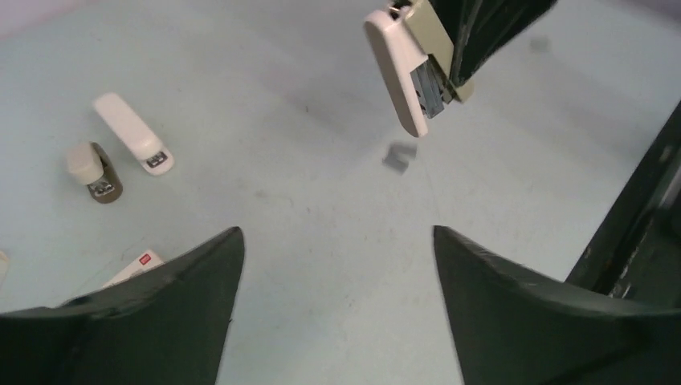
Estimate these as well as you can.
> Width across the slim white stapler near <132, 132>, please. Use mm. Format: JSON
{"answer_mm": 27}
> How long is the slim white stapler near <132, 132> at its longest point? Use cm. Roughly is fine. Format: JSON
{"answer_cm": 11}
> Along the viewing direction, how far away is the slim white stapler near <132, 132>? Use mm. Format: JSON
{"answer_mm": 330}
